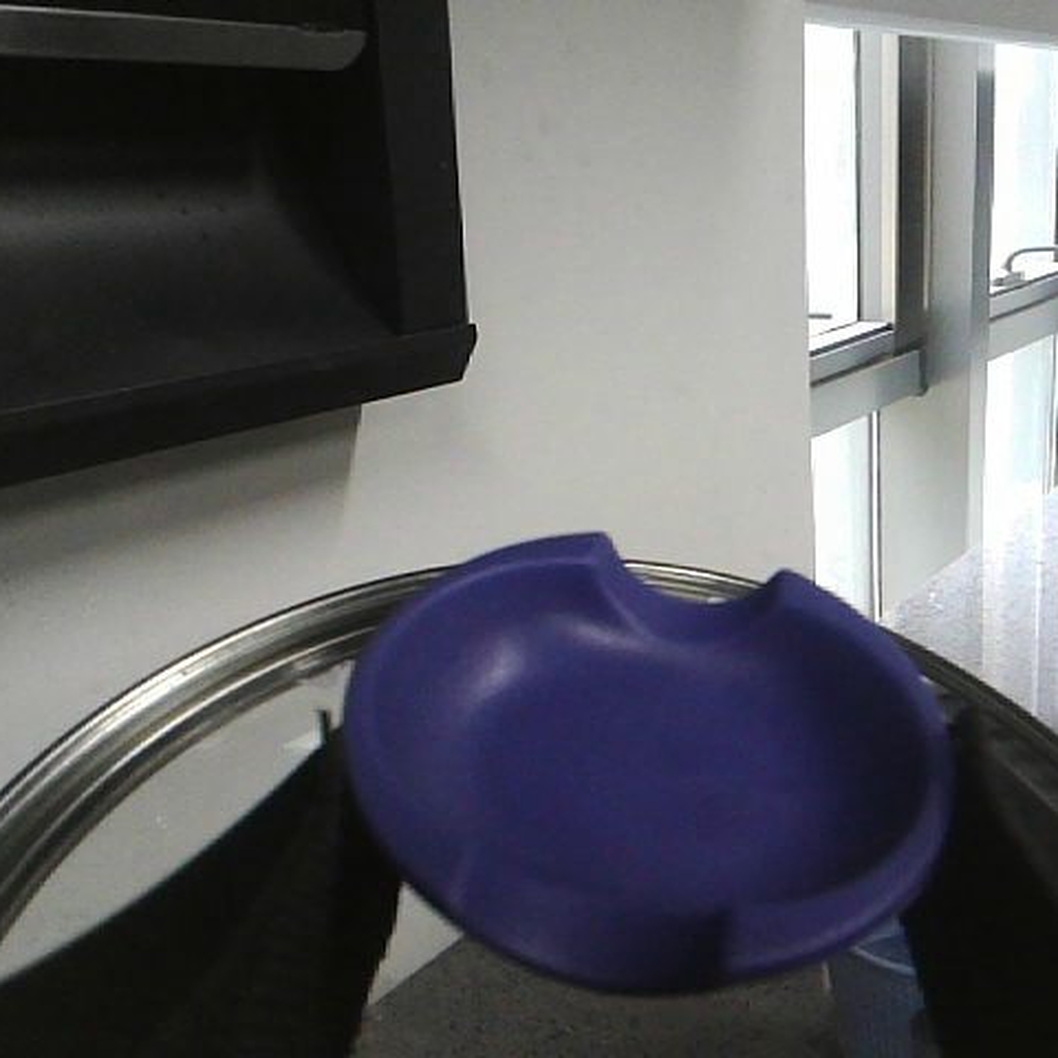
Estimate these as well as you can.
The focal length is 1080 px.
- width (the blue dished lid knob at (649, 792)): 58 millimeters
